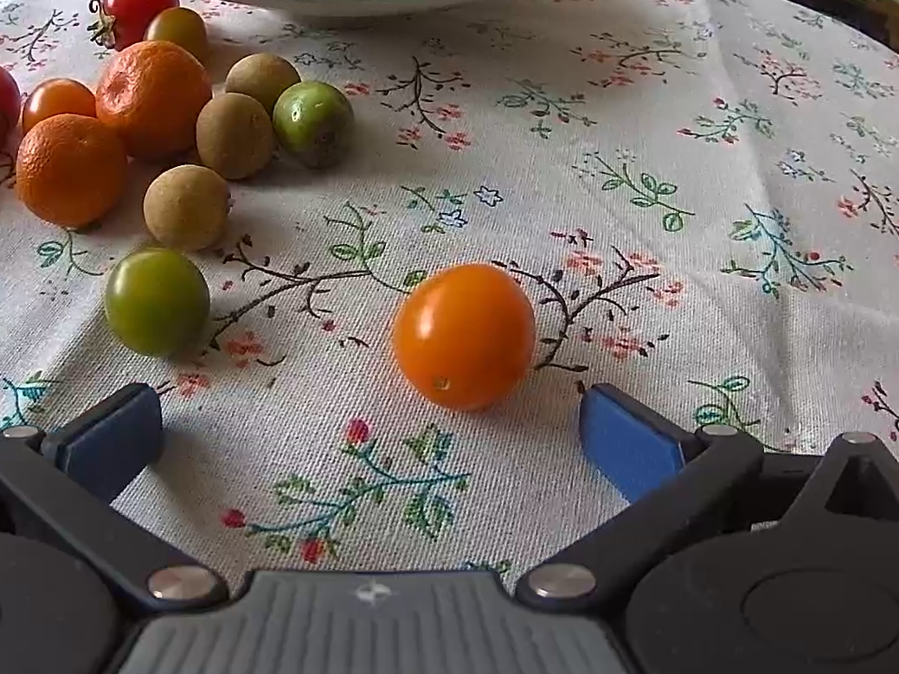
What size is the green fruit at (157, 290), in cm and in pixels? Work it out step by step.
Physical span ≈ 2.7 cm
Opposite edges: (157, 247), (157, 356)
Span in pixels = 356 - 247 = 109 px
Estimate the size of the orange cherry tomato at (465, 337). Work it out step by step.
Physical span ≈ 3.2 cm
Opposite edges: (408, 380), (524, 294)
Span in pixels = √((524 - 408)² + (380 - 294)²) = 144 px
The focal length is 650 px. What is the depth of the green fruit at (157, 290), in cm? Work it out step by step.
Depth = focal length · physical span / span in pixels = 650 · 2.7 / 109 = 16.1 cm
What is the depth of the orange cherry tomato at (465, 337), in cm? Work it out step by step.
Depth = focal length · physical span / span in pixels = 650 · 3.2 / 144 = 14.4 cm
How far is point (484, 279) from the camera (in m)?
0.142
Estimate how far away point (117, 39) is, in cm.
25.2
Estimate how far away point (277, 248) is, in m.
0.180
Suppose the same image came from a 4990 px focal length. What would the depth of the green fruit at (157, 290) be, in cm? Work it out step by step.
Depth = focal length · physical span / span in pixels = 4990 · 2.7 / 109 = 123.6 cm
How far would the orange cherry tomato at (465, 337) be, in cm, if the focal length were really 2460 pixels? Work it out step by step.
Depth = focal length · physical span / span in pixels = 2460 · 3.2 / 144 = 54.7 cm
